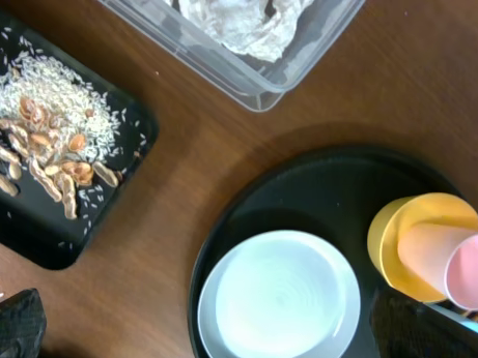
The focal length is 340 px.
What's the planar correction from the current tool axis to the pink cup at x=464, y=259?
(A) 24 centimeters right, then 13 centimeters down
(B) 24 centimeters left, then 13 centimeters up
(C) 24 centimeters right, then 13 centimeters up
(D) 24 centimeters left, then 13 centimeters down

(A)

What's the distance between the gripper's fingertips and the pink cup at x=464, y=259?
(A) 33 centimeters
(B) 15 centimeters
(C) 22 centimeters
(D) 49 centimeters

(A)

